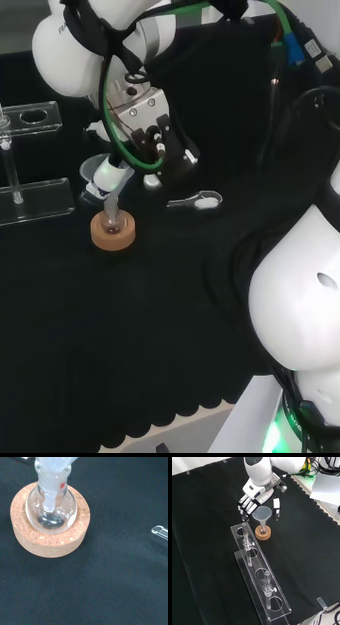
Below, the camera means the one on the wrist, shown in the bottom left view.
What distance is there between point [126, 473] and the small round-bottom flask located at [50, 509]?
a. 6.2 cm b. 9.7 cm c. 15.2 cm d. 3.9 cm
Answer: c
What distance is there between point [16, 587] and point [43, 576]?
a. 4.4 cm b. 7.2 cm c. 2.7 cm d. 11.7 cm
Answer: c
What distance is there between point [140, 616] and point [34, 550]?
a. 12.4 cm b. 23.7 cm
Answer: a
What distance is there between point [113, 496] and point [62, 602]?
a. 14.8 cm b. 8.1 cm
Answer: a
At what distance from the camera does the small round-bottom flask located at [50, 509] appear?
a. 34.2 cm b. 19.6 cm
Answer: b
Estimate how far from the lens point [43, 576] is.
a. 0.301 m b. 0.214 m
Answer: b
